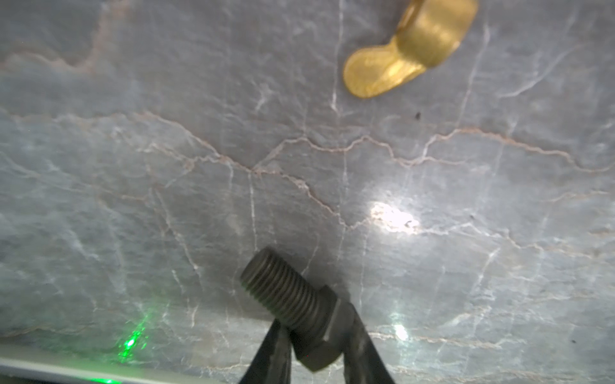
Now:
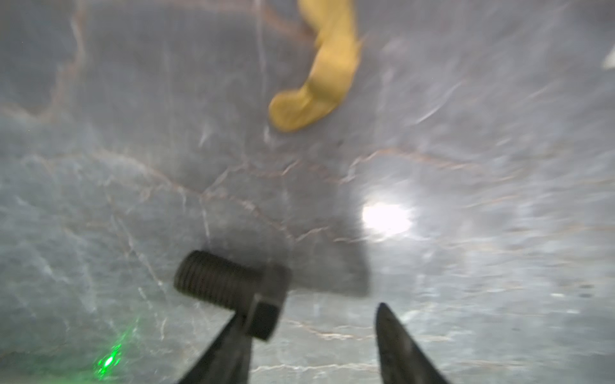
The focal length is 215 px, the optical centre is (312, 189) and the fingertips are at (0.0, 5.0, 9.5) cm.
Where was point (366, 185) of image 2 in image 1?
[439, 169]
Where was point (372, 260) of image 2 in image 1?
[430, 255]
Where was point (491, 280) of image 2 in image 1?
[559, 286]
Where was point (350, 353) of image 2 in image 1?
[390, 354]
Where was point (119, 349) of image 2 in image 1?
[146, 333]
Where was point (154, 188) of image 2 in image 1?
[199, 159]
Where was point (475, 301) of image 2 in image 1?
[535, 308]
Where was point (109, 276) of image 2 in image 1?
[142, 255]
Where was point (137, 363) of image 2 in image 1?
[164, 349]
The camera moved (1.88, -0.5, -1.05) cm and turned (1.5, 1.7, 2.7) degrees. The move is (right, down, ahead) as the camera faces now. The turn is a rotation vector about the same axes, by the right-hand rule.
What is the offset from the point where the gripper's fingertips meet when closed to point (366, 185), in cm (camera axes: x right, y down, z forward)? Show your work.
Match in image 1: (439, 169)
Lens distortion: small
With the camera's turn undone = (439, 169) rotated by (-1.5, -1.7, -2.7) degrees = (429, 169)
Parallax in x = 429 - 366 = 63 px
Pixels from centre = 429 - 312 = 117 px
Depth = (focal length × move right - pixels from centre × move ahead) / parallax = (215 × 1.88 - 117 × (-1.05)) / 63 = (404.2 - (-122.85)) / 63 = 527.05 / 63 = 8.4 cm
Right of the camera = (x - centre x) × depth / focal length = (366 - 312) × 8.4 / 215 = 2.1 cm
Down from the camera = (y - centre y) × depth / focal length = (185 - 189) × 8.4 / 215 = -0.2 cm
Offset = (right, down, depth) - fingertips = (2.1, -0.2, 8.4) - (0.0, 5.0, 9.5) = (2.1, -5.2, -1.1) cm
Would closing now pinch that exact spot? no
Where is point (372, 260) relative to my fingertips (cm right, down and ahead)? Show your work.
Match in image 1: (430, 255)
Lens distortion: small
With the camera's turn undone = (430, 255) rotated by (-1.5, -1.7, -2.7) degrees = (426, 255)
Parallax in x = 426 - 372 = 54 px
Pixels from centre = 426 - 312 = 114 px
Depth = (focal length × move right - pixels from centre × move ahead) / parallax = (215 × 1.88 - 114 × (-1.05)) / 54 = (404.2 - (-119.7)) / 54 = 523.9 / 54 = 9.7 cm
Right of the camera ≈ 2.7 cm
Down from the camera ≈ 3.0 cm
Offset = (right, down, depth) - fingertips = (2.7, 3.0, 9.7) - (0.0, 5.0, 9.5) = (2.7, -2.0, 0.2) cm
Would closing now pinch that exact spot? maybe
